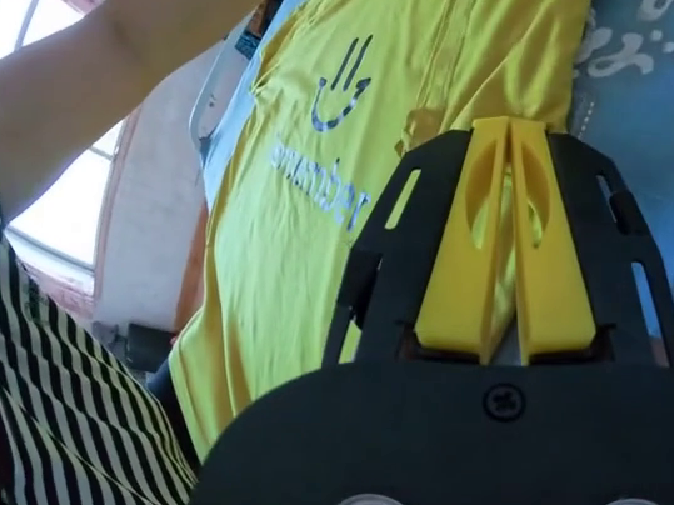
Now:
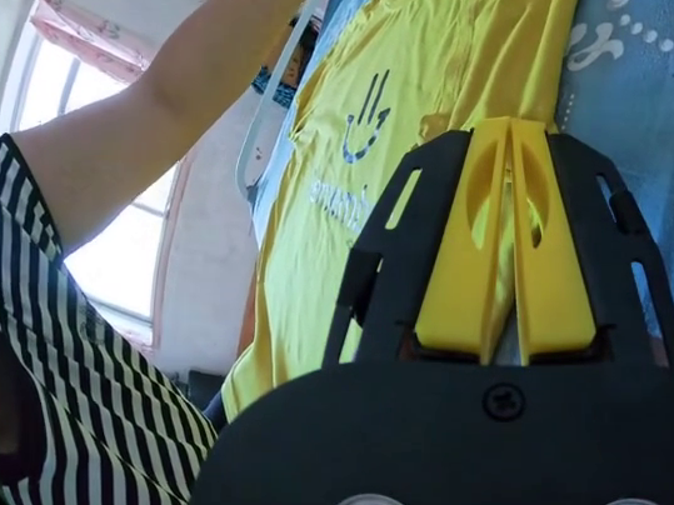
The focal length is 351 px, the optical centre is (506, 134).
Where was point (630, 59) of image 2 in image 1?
[660, 78]
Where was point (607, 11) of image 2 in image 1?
[636, 22]
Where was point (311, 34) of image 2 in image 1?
out of view
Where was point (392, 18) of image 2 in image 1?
out of view
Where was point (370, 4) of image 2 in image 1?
out of view
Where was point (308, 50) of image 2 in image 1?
out of view
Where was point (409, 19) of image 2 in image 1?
out of view
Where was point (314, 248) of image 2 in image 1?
[274, 217]
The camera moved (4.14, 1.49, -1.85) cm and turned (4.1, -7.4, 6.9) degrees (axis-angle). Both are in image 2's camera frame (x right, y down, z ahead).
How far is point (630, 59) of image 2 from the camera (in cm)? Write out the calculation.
In image 1: (660, 78)
Lens distortion: too large to triangulate
Estimated depth ≈ 22.4 cm
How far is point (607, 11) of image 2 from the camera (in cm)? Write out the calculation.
In image 1: (636, 22)
Lens distortion: too large to triangulate
Estimated depth ≈ 25.6 cm
